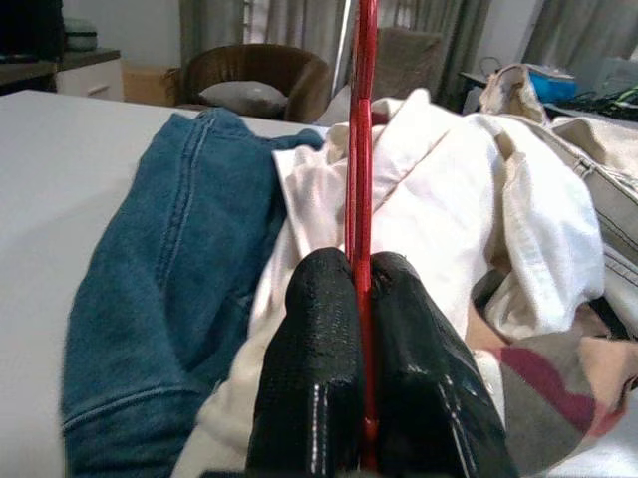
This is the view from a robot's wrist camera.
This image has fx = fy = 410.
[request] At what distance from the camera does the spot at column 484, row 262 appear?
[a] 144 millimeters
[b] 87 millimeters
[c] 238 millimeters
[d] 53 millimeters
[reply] c
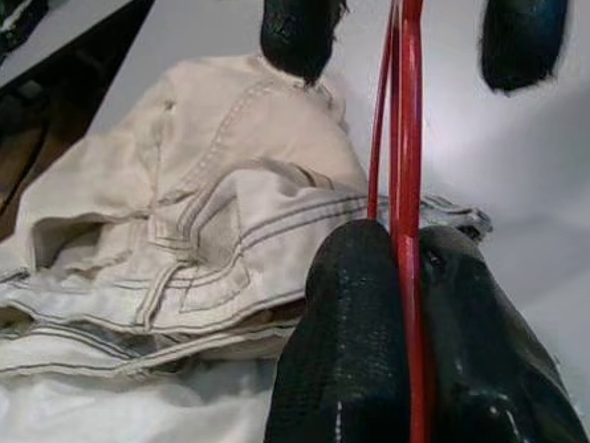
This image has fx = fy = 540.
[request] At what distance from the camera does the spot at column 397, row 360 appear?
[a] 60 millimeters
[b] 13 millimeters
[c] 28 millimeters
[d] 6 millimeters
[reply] a
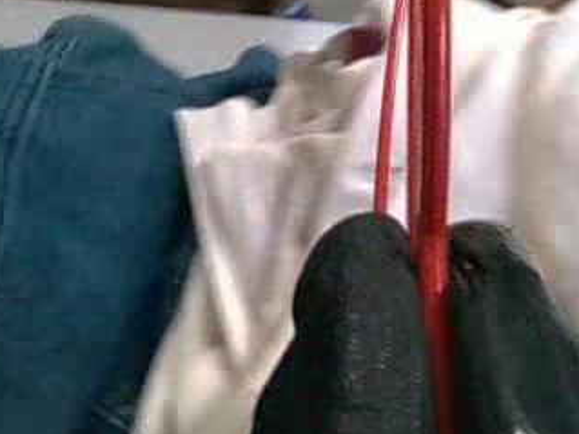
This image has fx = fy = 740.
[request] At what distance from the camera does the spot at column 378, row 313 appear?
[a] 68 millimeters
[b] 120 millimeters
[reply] a
